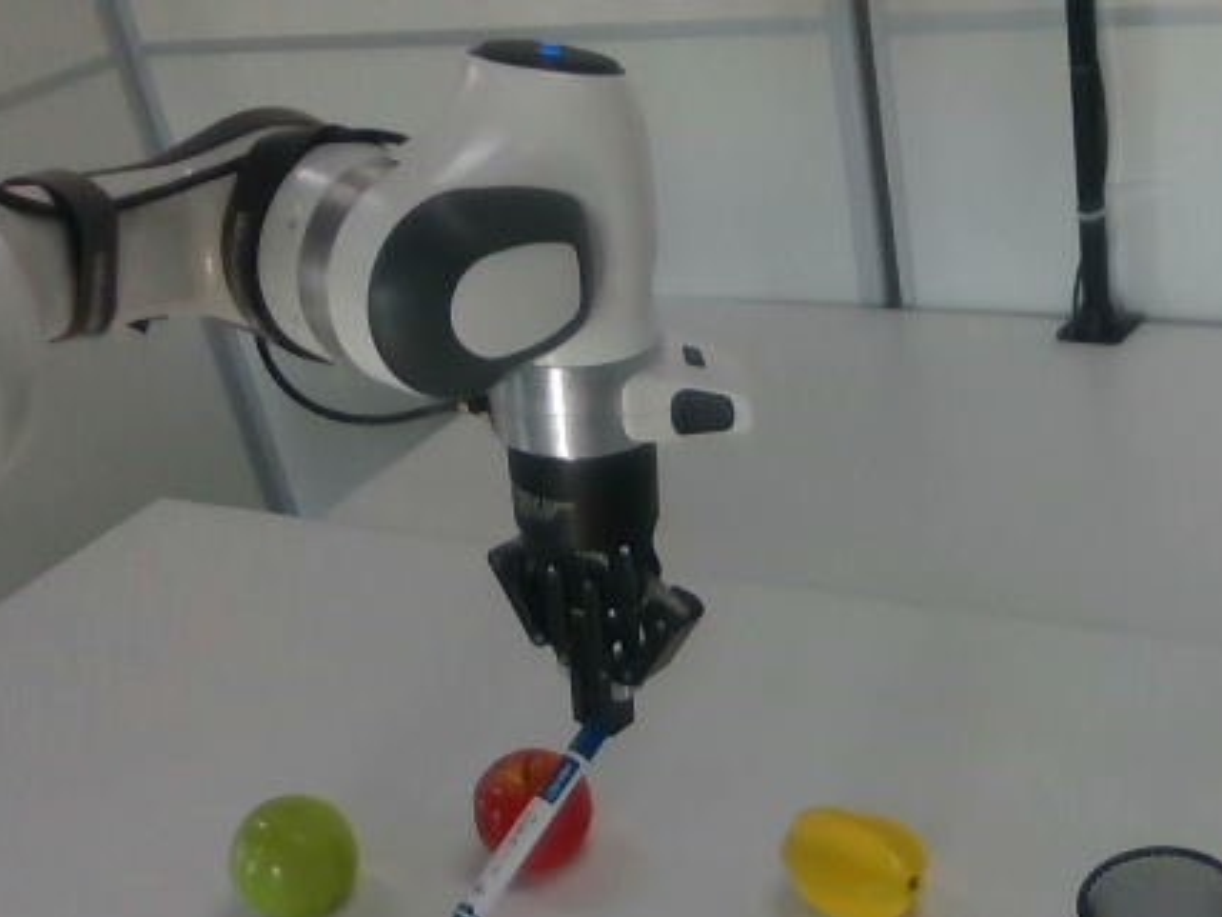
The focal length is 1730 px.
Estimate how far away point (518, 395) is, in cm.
82.6
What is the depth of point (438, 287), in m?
0.713
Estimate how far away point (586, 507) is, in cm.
86.0
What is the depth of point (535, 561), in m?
0.928
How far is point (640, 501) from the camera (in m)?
0.877
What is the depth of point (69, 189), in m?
0.703
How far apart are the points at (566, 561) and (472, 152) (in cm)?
24.0
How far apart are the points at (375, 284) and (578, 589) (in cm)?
23.2
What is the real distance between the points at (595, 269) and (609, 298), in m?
0.019
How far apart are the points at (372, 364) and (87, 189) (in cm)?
13.0
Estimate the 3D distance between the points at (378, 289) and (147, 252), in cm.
10.9
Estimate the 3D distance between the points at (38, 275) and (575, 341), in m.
0.256
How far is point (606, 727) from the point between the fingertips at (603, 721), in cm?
1.7
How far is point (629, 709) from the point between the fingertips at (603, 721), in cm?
2.3
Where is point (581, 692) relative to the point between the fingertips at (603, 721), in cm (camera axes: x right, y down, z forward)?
-1.1, -1.6, -1.4
